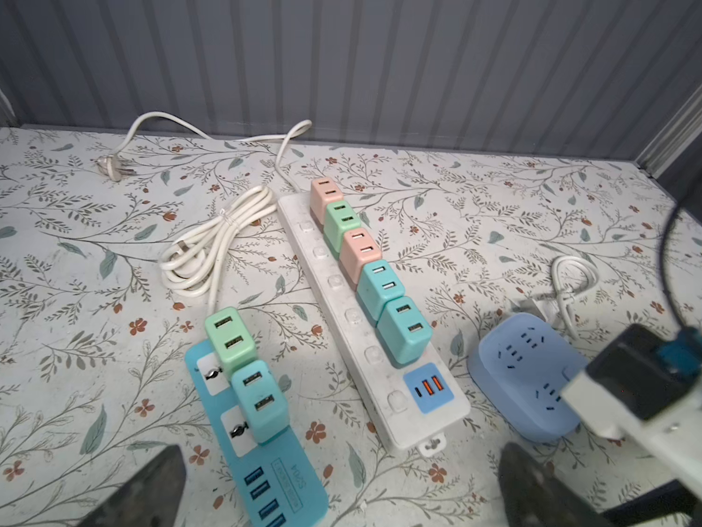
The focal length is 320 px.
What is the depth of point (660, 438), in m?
0.143
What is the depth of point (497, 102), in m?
0.562
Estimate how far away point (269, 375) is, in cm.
21.8
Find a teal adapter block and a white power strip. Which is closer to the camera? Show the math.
Teal adapter block: at (260, 396), depth ≈ 20.8 cm
White power strip: at (407, 427), depth ≈ 25.1 cm
Depths: 20.8 < 25.1
Closer: teal adapter block
